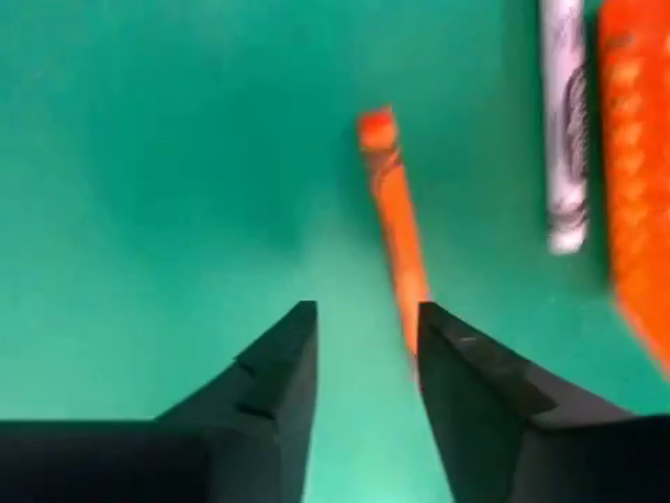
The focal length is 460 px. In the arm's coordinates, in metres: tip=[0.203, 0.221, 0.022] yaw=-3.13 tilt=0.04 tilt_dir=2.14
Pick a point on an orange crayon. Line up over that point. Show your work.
Orange crayon: pixel (392, 211)
Going straight down, the gripper lands at: (367, 280)
Gap right in the picture: about 0.006 m
Gap up in the picture: about 0.021 m
Picture right, in the arm's axes = (cos(yaw), sin(yaw)) = (cos(-3.13), sin(-3.13)) = (-1.000, -0.012)
Picture up, in the arm's axes = (-sin(yaw), cos(yaw)) = (0.012, -1.000)
Move = gap right * picture right + gap up * picture up = 0.006 * (-1.000, -0.012) + 0.021 * (0.012, -1.000) = (-0.006, -0.021) m
New position = tip + move = (0.203, 0.221) + (-0.006, -0.021) = (0.197, 0.200) m
Length of the move = sqrt((-0.006)^2 + (-0.021)^2) = 0.022 m
Lined up before the move (within 0.02 m)? 0.022 >= 0.02, so no
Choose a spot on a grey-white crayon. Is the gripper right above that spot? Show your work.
Grey-white crayon: pixel (565, 127)
Going straight down, the gripper lands at: (367, 280)
Gap right in the picture: about 0.049 m
Gap up in the picture: about 0.044 m
Picture right, in the arm's axes = (cos(yaw), sin(yaw)) = (cos(-3.13), sin(-3.13)) = (-1.000, -0.012)
Picture up, in the arm's axes = (-sin(yaw), cos(yaw)) = (0.012, -1.000)
Move = gap right * picture right + gap up * picture up = 0.049 * (-1.000, -0.012) + 0.044 * (0.012, -1.000) = (-0.048, -0.045) m
New position = tip + move = (0.203, 0.221) + (-0.048, -0.045) = (0.155, 0.176) m
Length of the move = sqrt((-0.048)^2 + (-0.045)^2) = 0.066 m
Lined up (within 0.02 m)? 0.066 >= 0.02, so no
